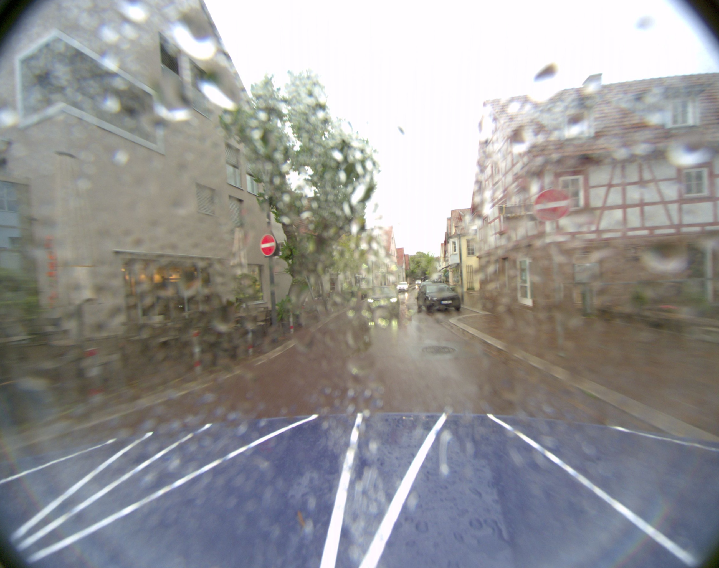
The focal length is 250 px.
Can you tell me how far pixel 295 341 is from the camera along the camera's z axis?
7.80 m

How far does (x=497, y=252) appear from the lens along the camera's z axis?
1416 cm

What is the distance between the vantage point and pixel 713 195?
28.3 ft

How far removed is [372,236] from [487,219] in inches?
1285

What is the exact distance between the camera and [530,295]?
10.7 m

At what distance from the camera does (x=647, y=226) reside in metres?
8.91

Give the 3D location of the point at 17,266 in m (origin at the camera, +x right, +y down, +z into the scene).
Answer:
(-11.14, -0.66, 8.18)

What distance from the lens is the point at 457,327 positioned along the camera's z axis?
9.02 metres

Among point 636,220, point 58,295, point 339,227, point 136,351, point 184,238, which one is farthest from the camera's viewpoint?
point 339,227

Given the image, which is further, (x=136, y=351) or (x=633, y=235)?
(x=633, y=235)

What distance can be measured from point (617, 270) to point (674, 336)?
4.00m

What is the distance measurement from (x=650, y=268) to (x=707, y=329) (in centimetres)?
528

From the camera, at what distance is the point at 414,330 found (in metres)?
9.10

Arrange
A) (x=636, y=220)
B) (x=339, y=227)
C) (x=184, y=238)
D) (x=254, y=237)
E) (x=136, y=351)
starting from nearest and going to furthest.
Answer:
(x=136, y=351), (x=636, y=220), (x=184, y=238), (x=339, y=227), (x=254, y=237)

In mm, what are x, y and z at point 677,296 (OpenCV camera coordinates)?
(10183, 314, 8117)

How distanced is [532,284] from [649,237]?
12.5 ft

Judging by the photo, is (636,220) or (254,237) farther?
(254,237)

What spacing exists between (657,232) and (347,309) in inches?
559

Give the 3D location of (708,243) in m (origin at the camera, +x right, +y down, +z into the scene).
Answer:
(11.94, -1.48, 8.66)

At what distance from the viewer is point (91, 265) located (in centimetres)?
543

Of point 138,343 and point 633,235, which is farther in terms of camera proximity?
point 633,235

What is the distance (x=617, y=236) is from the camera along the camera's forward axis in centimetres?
906

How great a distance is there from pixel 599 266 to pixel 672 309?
93.6 inches
